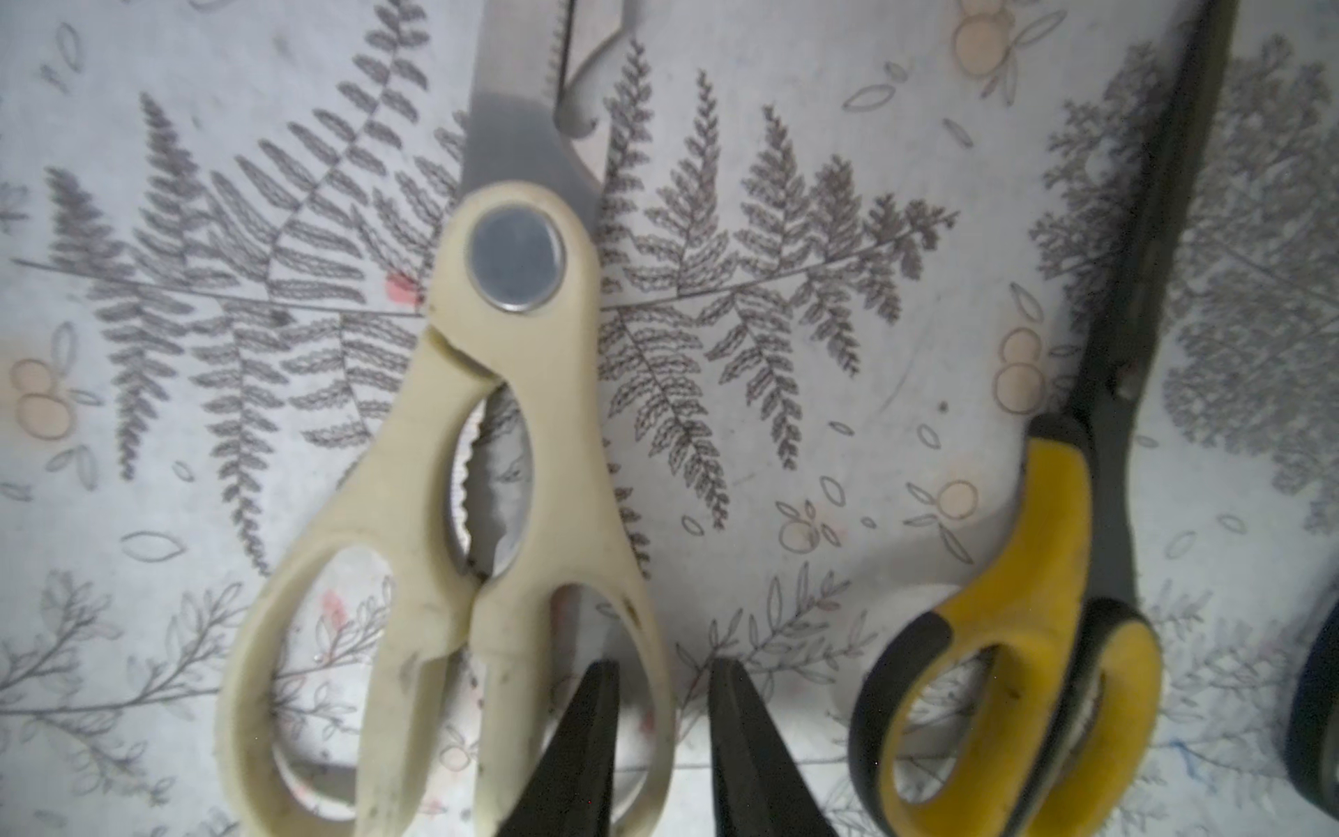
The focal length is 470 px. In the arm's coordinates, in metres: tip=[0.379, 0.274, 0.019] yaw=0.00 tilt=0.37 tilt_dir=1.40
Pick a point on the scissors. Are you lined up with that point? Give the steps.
Scissors: pixel (1048, 605)
Spot straight below the gripper: (665, 686)
Error right in the picture: about 0.072 m
Error up in the picture: about 0.018 m
Picture right, in the arm's axes = (cos(yaw), sin(yaw)) = (cos(0.00), sin(0.00)) = (1.000, 0.000)
Picture up, in the arm's axes = (-sin(yaw), cos(yaw)) = (0.000, 1.000)
Move = error right * picture right + error up * picture up = 0.072 * (1.000, 0.000) + 0.018 * (0.000, 1.000) = (0.072, 0.018) m
Goal = tip + move = (0.379, 0.274) + (0.072, 0.018) = (0.451, 0.292) m
Length of the move = sqrt(0.072^2 + 0.018^2) = 0.074 m
Lined up (within 0.02 m)? 0.074 >= 0.02, so no
